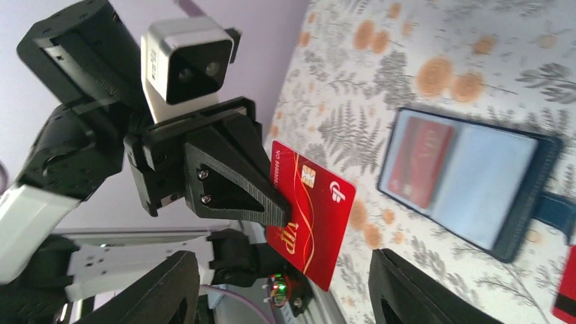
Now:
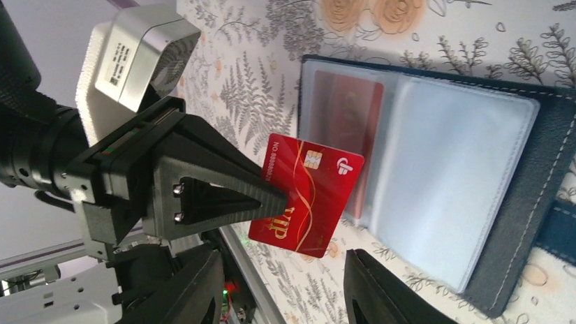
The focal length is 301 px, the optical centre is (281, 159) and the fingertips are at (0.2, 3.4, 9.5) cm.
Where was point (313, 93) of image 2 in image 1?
[404, 130]
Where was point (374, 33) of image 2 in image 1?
[450, 100]
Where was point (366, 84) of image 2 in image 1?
[442, 126]
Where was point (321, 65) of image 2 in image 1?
[413, 114]
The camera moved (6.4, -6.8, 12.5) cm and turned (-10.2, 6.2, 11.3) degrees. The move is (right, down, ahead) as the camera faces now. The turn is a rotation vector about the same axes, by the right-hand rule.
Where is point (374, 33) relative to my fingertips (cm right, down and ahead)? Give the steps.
Match in image 1: (450, 100)
Lens distortion: small, but the point shifts too little to triangulate reliably
Estimated depth ≈ 16.8 cm
Right of the camera = (x - centre x) * depth / focal length = (374 - 281) * 16.8 / 301 = 5.2 cm
Down from the camera = (y - centre y) * depth / focal length = (33 - 159) * 16.8 / 301 = -7.0 cm
From the fingertips = (right, down, depth) - fingertips = (5.2, -7.0, 16.8) - (0.2, 3.4, 9.5) = (5.0, -10.4, 7.3) cm
Between the fingers? no
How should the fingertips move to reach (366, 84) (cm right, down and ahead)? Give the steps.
Match in image 1: (442, 126)
Lens distortion: small
With the camera's turn undone = (442, 126) rotated by (10.2, -6.2, -11.3) degrees = (394, 45)
Disparity in y = 45 - 84 = -39 px
Pixels from centre = 45 - 159 = -114 px
Depth = (focal length * move down - pixels from centre * move ahead) / disparity = (301 * (-6.8) - (-114) * 12.5) / (-39) = (-2046.8 - (-1425)) / (-39) = -621.8 / (-39) = 15.9 cm
Right of the camera = (x - centre x) * depth / focal length = (366 - 281) * 15.9 / 301 = 4.5 cm
Down from the camera = (y - centre y) * depth / focal length = (84 - 159) * 15.9 / 301 = -4.0 cm
From the fingertips = (right, down, depth) - fingertips = (4.5, -4.0, 15.9) - (0.2, 3.4, 9.5) = (4.3, -7.4, 6.4) cm
Between the fingers? no
